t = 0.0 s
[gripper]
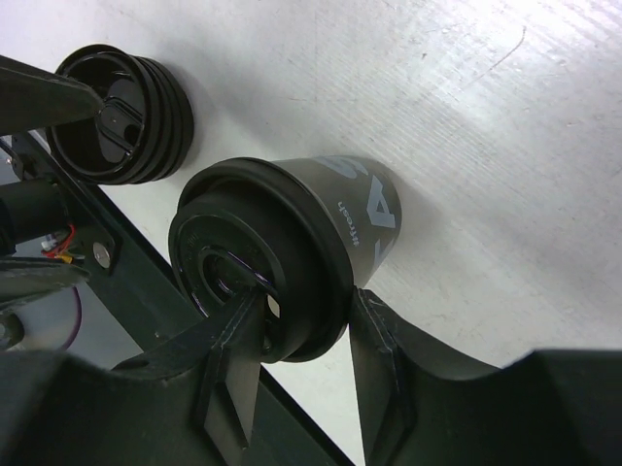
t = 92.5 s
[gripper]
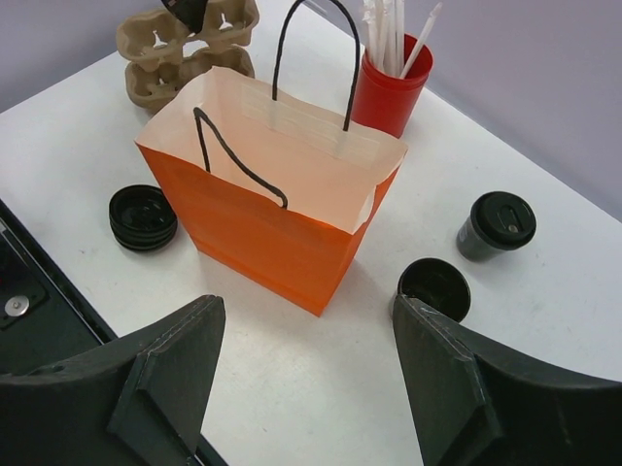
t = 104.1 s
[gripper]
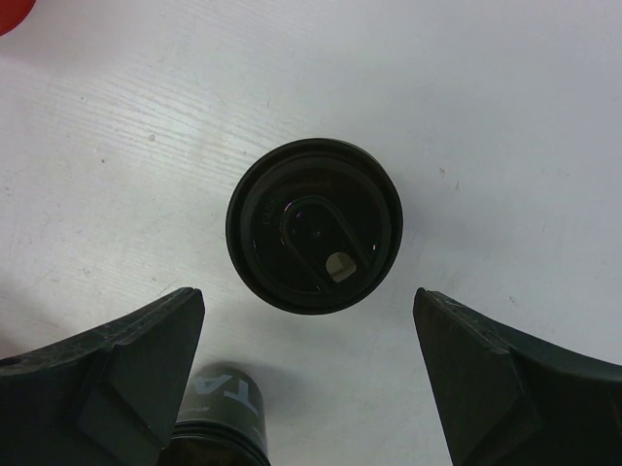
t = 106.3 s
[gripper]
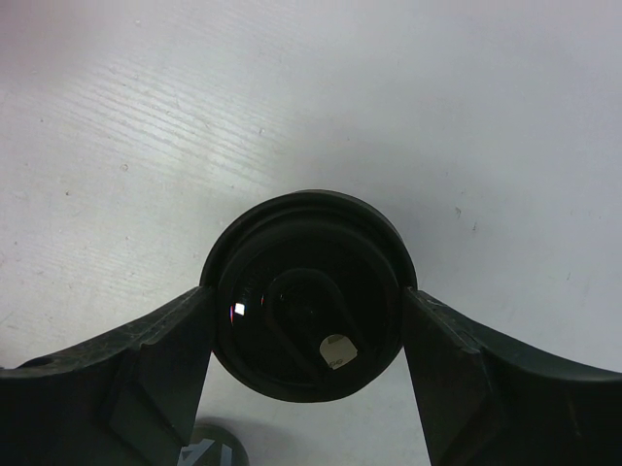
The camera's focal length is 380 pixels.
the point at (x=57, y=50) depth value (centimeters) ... 21.9
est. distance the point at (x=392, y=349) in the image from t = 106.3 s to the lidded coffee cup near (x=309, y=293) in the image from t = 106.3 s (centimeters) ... 4.0
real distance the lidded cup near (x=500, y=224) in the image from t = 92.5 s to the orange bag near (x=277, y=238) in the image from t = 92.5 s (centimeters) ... 31.8
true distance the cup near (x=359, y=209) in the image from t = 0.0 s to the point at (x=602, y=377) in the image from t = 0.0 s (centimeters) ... 13.0
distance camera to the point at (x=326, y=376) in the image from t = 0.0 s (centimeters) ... 29.6
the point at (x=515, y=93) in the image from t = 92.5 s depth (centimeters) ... 67.0
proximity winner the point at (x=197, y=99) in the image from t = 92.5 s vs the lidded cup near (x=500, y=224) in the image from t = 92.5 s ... point at (x=197, y=99) in the image from t = 92.5 s
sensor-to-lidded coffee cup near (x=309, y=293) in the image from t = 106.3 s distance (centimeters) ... 14.5
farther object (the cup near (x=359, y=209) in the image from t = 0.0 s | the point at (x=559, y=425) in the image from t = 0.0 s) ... cup near (x=359, y=209) in the image from t = 0.0 s
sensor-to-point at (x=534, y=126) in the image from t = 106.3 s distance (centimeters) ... 24.6
